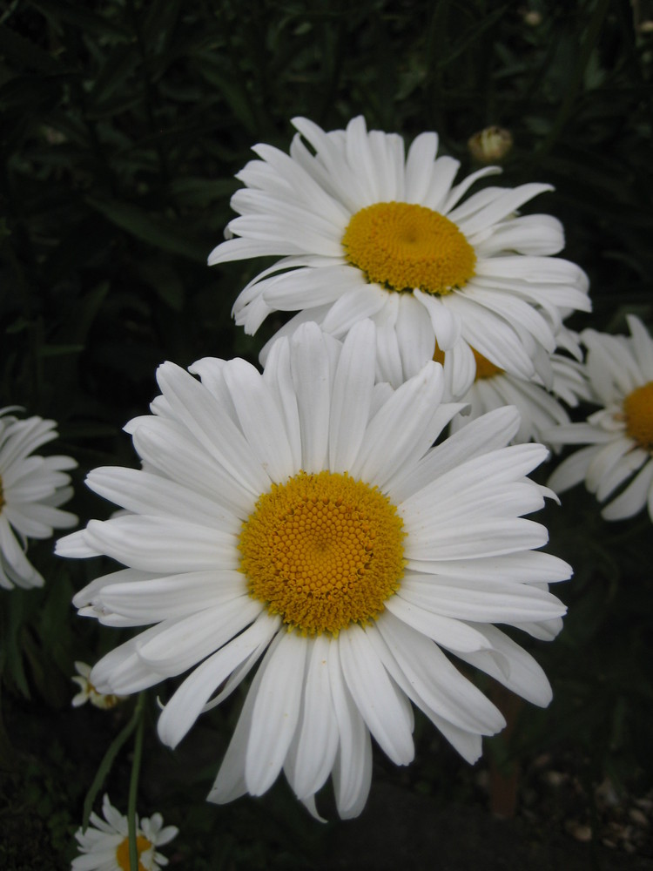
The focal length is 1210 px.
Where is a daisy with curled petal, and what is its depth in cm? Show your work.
Pixel: (319, 563)
Endpoints: (90, 480), (549, 637)
Size in pixels = sqrt((549 - 90)^2 + (637 - 480)^2) = 485 px
Physical size: about 8.1 cm
Depth = focal length * physical size / size in pixels = 1210 * 8.1 / 485 = 20.2 cm
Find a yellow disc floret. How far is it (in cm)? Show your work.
Pixel: (322, 551)
Endpoints: (242, 553), (402, 550)
Size in pixels = sqrt((402 - 242)^2 + (553 - 550)^2) = 160 px
Physical size: about 2.7 cm
Depth = focal length * physical size / size in pixels = 1210 * 2.7 / 160 = 20.4 cm
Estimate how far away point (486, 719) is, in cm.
18.9
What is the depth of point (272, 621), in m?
0.201
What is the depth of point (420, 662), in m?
0.197
